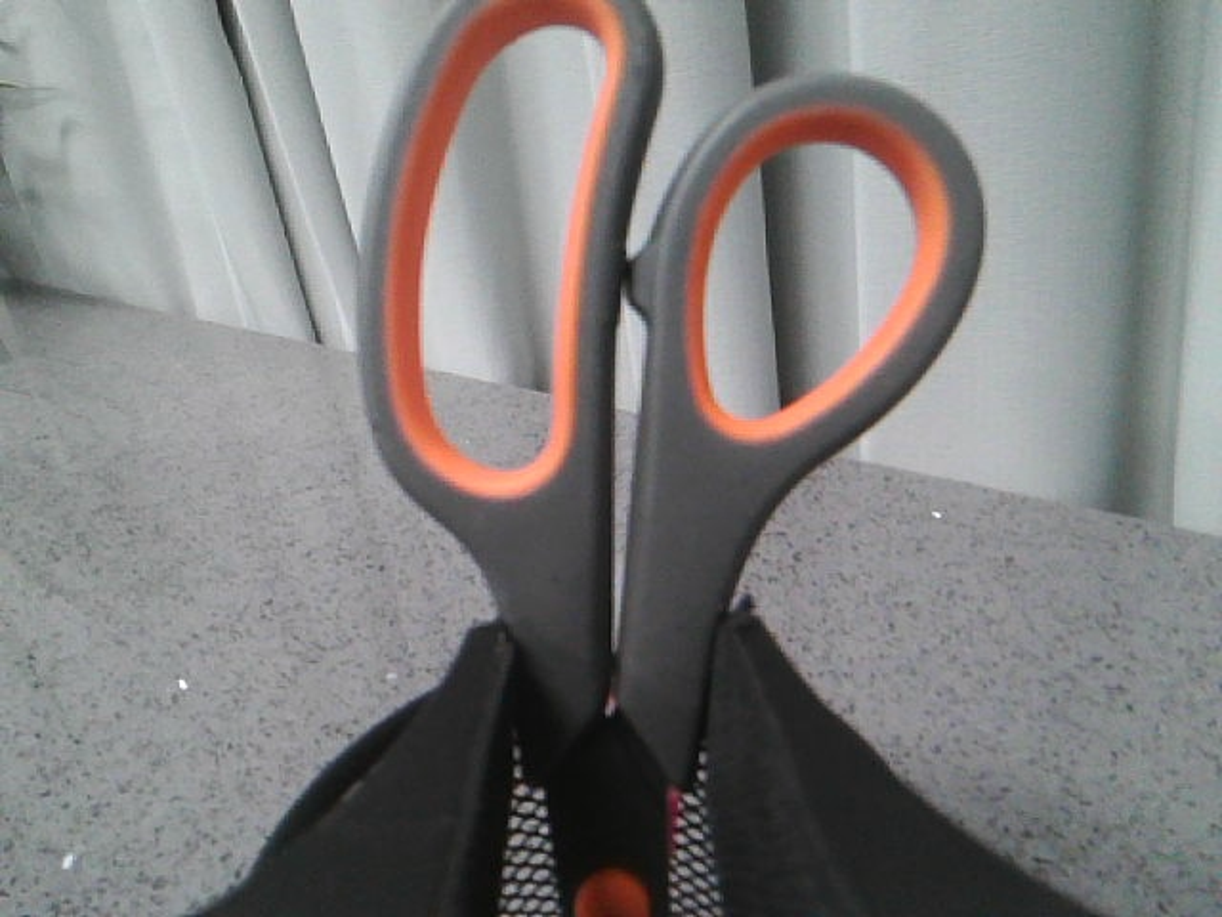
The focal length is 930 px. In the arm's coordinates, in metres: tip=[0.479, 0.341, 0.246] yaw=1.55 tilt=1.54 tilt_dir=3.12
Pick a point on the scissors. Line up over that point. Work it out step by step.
Scissors: pixel (669, 449)
Where the gripper would land: (623, 692)
Error right in the image: about 0.010 m
Error up in the image: about 0.012 m
Image right, in the arm's axes = (cos(yaw), sin(yaw)) = (cos(1.55), sin(1.55)) = (0.021, 1.000)
Image up, in the arm's axes = (-sin(yaw), cos(yaw)) = (-1.000, 0.021)
Move = error right * image right + error up * image up = 0.010 * (0.021, 1.000) + 0.012 * (-1.000, 0.021) = (-0.012, 0.010) m
Target = tip + move = (0.479, 0.341) + (-0.012, 0.010) = (0.467, 0.351) m
Length of the move = sqrt((-0.012)^2 + 0.010^2) = 0.016 m
Already lined up (within 0.02 m)? 0.016 < 0.02, so yes
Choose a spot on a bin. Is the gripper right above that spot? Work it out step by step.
Bin: pixel (692, 866)
Where the gripper would land: (623, 692)
Error right in the image: about 0.005 m
Error up in the image: about 0.007 m (as if seen from straight overhead; perspective puts the point's pixel below the landing spot)
Image right, in the arm's axes = (cos(yaw), sin(yaw)) = (cos(1.55), sin(1.55)) = (0.021, 1.000)
Image up, in the arm's axes = (-sin(yaw), cos(yaw)) = (-1.000, 0.021)
Move = error right * image right + error up * image up = 0.005 * (0.021, 1.000) + 0.007 * (-1.000, 0.021) = (-0.007, 0.005) m
Target = tip + move = (0.479, 0.341) + (-0.007, 0.005) = (0.472, 0.346) m
Length of the move = sqrt((-0.007)^2 + 0.005^2) = 0.009 m
Lined up (within 0.02 m)? 0.009 < 0.02, so yes
